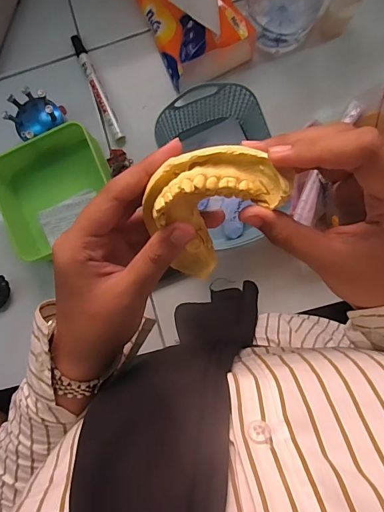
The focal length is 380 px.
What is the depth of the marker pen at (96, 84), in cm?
49.2
